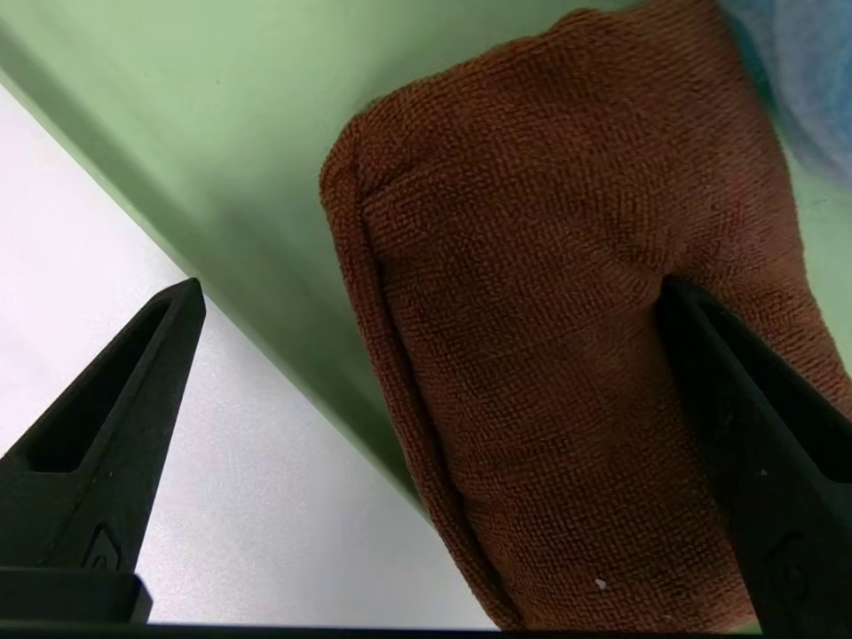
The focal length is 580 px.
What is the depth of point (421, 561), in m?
0.162
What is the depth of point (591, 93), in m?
0.100
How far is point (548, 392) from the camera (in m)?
0.105
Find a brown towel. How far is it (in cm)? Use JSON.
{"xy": [564, 174], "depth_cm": 9.9}
